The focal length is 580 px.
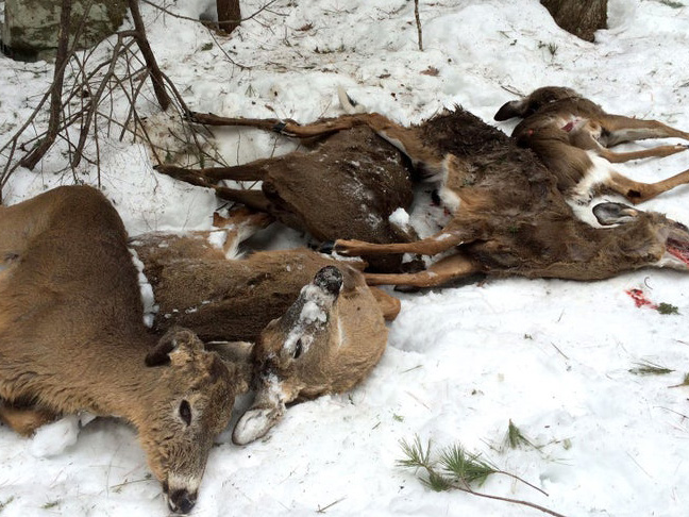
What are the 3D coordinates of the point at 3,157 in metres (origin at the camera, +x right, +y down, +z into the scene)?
(-2.91, -0.86, 4.91)

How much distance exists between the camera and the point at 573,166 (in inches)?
217

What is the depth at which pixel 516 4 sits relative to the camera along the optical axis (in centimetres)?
733

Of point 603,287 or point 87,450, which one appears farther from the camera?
point 603,287

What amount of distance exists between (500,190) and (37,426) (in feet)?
12.9

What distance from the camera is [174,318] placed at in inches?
153

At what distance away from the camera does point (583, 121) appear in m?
5.90

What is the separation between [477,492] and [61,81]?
413cm

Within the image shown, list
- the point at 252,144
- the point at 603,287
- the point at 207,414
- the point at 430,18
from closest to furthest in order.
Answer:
the point at 207,414 < the point at 603,287 < the point at 252,144 < the point at 430,18

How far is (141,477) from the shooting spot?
3128mm

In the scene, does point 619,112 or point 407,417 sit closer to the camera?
point 407,417

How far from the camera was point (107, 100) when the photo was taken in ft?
18.4

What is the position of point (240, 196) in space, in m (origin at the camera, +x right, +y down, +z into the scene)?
(-0.91, -0.55, 5.09)

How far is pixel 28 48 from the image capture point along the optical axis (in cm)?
595

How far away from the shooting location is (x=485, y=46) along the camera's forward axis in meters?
6.78

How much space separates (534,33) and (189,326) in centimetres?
561

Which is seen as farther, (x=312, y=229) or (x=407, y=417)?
(x=312, y=229)

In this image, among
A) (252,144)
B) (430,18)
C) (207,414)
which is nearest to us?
(207,414)

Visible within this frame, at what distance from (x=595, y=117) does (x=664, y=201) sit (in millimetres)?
1137

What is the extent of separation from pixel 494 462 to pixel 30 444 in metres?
2.51

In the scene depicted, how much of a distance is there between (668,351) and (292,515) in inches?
101

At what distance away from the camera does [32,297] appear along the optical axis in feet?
11.5

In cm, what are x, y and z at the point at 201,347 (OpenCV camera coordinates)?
(-84, 52, 339)
